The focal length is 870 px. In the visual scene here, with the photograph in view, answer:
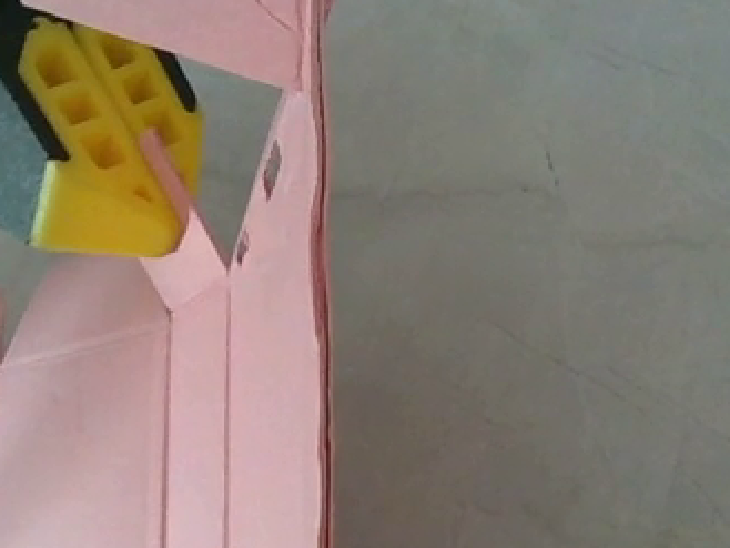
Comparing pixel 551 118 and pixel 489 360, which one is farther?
pixel 551 118

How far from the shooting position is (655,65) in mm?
364

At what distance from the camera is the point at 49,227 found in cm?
22.7

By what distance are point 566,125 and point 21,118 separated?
221mm

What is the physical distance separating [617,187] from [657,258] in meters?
0.04

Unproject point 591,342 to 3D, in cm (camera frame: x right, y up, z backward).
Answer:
(7.7, -2.4, -30.4)

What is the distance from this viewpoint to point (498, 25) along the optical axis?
0.40 metres

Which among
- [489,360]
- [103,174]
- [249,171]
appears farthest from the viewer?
[249,171]

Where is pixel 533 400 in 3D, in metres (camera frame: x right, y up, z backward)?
(0.057, -0.043, -0.298)

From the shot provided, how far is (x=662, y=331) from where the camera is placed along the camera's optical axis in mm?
299

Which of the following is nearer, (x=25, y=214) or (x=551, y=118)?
(x=25, y=214)

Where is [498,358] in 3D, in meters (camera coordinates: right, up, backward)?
(0.047, -0.030, -0.311)

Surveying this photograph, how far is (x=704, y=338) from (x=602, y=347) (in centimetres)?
3.2

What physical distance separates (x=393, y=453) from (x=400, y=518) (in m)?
0.02

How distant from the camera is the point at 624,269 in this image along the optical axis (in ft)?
1.04

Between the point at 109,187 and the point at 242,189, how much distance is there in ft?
0.56

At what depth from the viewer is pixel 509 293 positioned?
12.79 inches

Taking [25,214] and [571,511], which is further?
[571,511]

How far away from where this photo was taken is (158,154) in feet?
0.76

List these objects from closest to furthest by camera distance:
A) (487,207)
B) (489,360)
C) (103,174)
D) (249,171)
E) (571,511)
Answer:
(103,174)
(571,511)
(489,360)
(487,207)
(249,171)

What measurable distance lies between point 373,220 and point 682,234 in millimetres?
118

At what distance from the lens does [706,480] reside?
0.27 m

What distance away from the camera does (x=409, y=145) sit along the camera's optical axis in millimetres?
380
